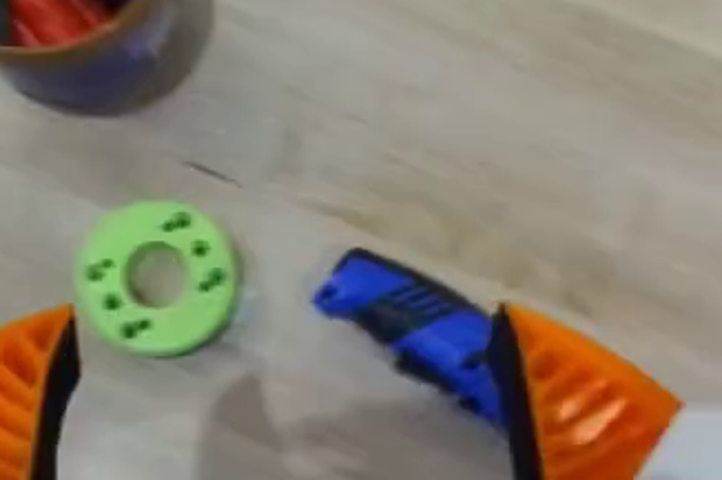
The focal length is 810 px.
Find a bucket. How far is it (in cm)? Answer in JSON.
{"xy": [87, 74], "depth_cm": 41.9}
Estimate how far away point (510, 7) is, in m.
0.50
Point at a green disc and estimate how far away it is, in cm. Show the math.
Location: (164, 330)
Edges: (76, 278), (238, 278)
Size in pixels = 238 - 76 = 162 px
Physical size: about 9.0 cm
Distance = focal length * physical size / size in pixels = 810 * 9.0 / 162 = 45.0 cm
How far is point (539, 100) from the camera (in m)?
0.49
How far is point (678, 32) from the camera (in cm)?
49.5
